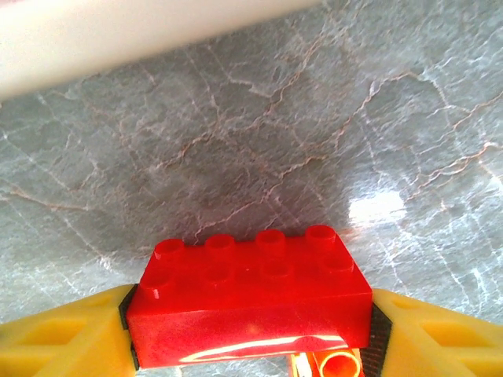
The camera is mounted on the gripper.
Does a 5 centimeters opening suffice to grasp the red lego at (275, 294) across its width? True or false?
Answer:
True
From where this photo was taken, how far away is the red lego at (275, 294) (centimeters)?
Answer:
8.0
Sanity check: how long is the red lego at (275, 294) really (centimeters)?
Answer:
6.2
